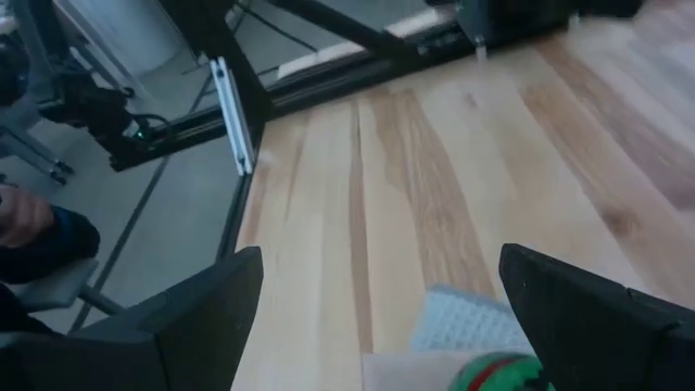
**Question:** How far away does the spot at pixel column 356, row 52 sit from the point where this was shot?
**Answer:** roughly 523 millimetres

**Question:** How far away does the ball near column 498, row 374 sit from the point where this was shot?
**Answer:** roughly 143 millimetres

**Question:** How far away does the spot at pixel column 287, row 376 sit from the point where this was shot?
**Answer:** roughly 257 millimetres

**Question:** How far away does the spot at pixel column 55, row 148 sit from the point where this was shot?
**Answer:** roughly 2658 millimetres

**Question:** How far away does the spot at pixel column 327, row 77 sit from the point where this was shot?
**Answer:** roughly 510 millimetres

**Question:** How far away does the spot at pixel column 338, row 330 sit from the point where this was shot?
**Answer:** roughly 267 millimetres

